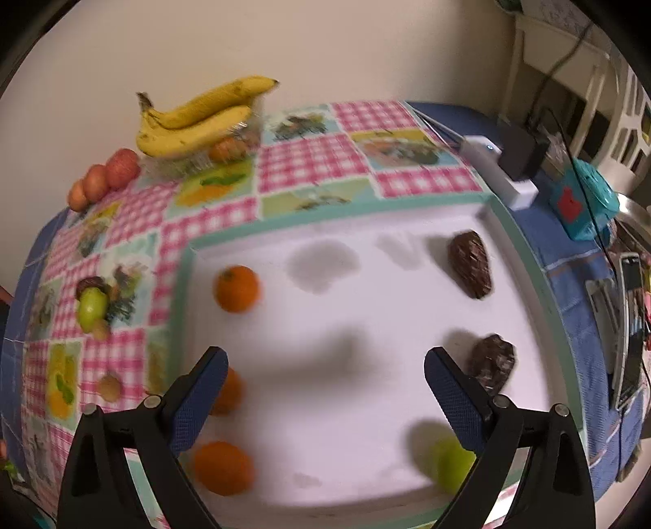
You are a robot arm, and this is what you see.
**Question:** Locate a green fruit and estimate the distance from the camera (cm). It may not be in the frame, in which case answer 'absent'.
**Answer:** (453, 464), 9.7 cm

**Question:** Find a white tray. Give the pixel, then the depth in cm. It may not be in the frame, in which case answer 'absent'.
**Answer:** (366, 309), 18.3 cm

**Question:** How much distance separates the camera from point (374, 84), in cm?
**Answer:** 35.2 cm.

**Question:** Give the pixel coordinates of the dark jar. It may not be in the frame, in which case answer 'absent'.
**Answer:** absent

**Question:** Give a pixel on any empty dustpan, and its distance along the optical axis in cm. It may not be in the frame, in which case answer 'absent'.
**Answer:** absent

